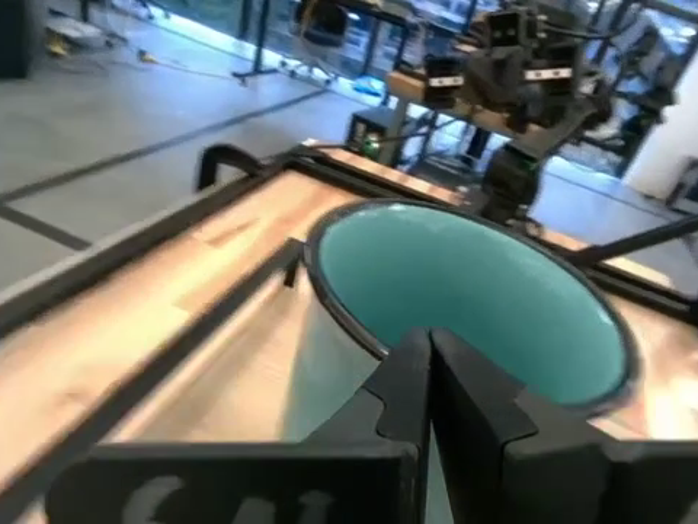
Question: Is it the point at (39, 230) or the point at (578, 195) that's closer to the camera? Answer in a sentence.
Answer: That would be the point at (39, 230).

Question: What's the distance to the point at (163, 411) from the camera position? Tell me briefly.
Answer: 0.35 metres, roughly.

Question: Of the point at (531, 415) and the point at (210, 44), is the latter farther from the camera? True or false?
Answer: True.

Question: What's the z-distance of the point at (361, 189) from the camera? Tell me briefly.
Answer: 0.74 metres from the camera.

